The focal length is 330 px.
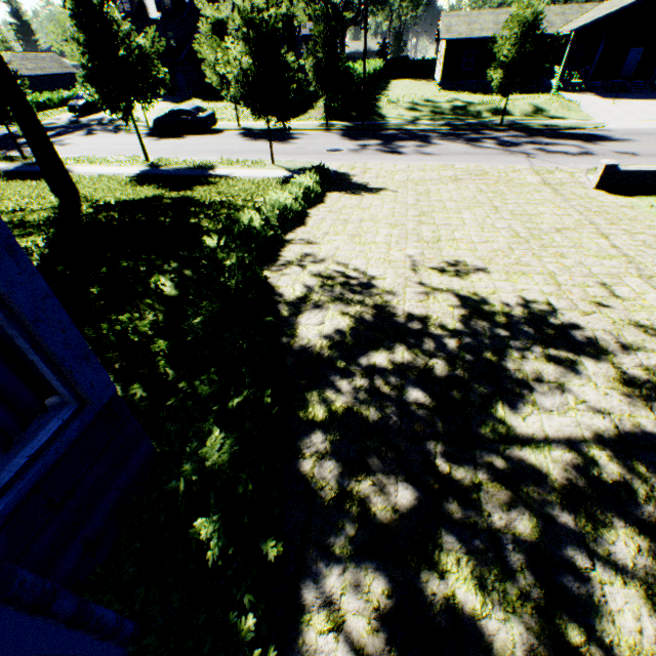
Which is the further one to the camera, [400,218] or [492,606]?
[400,218]

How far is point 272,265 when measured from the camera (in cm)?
673

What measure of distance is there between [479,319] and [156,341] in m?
4.71

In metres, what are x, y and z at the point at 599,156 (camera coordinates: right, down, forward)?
(13.19, -8.35, 15.95)

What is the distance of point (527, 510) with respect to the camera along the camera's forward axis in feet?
9.71

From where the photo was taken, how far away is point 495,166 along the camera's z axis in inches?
592

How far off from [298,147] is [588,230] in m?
16.5

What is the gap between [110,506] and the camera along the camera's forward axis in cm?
234

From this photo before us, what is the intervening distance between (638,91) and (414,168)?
29986mm

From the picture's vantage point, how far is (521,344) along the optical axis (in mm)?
4613

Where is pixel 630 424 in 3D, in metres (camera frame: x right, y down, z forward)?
(3.32, 1.06, 3.59)

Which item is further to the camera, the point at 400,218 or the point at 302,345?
the point at 400,218

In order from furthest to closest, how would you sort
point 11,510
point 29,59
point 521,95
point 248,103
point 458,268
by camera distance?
1. point 29,59
2. point 521,95
3. point 248,103
4. point 458,268
5. point 11,510

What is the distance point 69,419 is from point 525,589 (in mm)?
3473

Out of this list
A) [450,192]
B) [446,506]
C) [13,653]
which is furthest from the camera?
[450,192]

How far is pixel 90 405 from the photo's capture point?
2.12m

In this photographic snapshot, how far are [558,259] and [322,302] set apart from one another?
5.12 m

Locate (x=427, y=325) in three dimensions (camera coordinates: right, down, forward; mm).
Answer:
(1525, -39, 5004)

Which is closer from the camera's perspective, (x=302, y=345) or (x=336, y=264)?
(x=302, y=345)

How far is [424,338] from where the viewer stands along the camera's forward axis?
4.78 m

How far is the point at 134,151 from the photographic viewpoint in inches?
806

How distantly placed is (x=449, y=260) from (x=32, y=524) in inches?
275

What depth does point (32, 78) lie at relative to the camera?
41.3m
